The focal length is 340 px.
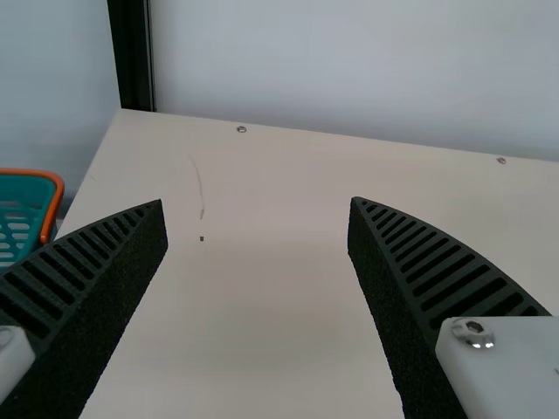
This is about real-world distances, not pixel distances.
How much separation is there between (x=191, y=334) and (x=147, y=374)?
4.1cm

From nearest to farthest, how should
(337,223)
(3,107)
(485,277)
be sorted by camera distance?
(485,277) → (337,223) → (3,107)

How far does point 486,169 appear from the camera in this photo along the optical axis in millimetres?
529

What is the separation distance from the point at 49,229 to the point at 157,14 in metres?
0.285

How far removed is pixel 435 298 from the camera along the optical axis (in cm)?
8.2

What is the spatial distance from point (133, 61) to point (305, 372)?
404 millimetres

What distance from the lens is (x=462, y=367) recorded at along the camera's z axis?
0.200 feet

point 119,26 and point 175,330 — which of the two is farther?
point 119,26

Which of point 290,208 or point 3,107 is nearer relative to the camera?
point 290,208

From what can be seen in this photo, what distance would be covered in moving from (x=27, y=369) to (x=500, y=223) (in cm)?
50.1

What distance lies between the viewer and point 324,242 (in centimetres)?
35.9

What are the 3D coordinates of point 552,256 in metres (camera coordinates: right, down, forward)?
(0.333, 0.064, 0.411)

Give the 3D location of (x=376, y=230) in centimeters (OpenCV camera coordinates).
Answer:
(3.1, 0.9, 10.9)

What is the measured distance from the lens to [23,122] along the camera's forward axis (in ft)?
1.708

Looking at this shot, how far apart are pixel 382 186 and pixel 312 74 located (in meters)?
0.193

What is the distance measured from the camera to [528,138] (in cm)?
60.5

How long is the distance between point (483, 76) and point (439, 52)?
0.293 ft

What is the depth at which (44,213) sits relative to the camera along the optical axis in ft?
1.141

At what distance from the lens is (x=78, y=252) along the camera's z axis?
0.097m

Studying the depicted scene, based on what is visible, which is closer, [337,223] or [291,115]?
[337,223]

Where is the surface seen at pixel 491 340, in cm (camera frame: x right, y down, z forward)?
(4.0, 2.6, 6.4)

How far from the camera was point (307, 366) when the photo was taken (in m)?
0.264

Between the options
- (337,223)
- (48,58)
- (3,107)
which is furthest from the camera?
(3,107)
